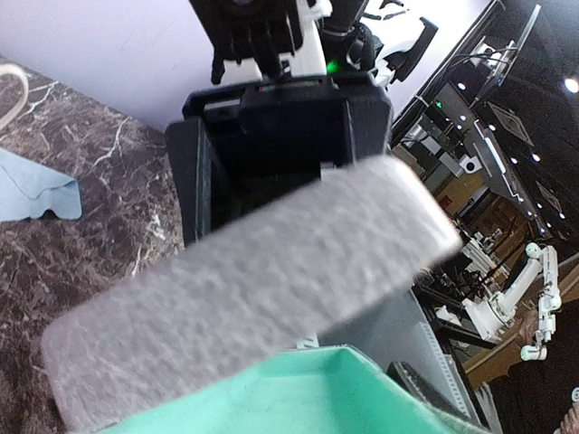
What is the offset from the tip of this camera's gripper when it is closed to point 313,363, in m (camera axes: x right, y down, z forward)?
(0.015, 0.027, 0.069)

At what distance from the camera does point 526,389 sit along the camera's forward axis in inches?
24.07

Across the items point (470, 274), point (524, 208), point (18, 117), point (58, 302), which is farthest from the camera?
point (524, 208)

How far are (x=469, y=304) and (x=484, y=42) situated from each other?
74.7cm

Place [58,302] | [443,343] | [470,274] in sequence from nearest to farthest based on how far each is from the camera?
[58,302] → [443,343] → [470,274]

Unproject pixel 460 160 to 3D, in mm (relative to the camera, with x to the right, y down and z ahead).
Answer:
(473, -152, 719)

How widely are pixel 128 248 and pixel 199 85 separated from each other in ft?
1.346

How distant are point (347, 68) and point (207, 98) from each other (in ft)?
0.444

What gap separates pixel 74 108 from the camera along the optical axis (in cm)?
43.6

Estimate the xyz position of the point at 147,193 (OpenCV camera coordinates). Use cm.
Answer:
(-18.7, -3.4, 40.5)

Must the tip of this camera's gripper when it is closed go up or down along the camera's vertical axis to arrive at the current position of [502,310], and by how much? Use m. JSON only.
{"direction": "down", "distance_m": 0.226}

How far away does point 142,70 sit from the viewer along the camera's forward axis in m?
0.550

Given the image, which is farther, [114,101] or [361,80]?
[114,101]

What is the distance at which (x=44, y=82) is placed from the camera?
0.427 m

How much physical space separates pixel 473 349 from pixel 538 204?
17.362 feet

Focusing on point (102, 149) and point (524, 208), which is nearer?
point (102, 149)

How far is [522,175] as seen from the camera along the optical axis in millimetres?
4345

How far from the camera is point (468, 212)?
4.552m

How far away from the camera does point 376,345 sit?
0.456m

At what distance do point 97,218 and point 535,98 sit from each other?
15.199 feet

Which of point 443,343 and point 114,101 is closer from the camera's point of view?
point 114,101

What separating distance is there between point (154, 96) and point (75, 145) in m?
0.257

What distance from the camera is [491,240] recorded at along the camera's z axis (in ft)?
13.707

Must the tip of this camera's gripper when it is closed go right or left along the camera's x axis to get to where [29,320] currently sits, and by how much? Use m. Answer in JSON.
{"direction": "left", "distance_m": 0.210}

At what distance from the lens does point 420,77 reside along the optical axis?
61.6 centimetres

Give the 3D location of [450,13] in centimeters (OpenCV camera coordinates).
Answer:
(38.7, -47.2, 53.4)

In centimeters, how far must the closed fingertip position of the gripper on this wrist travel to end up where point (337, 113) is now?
11.4
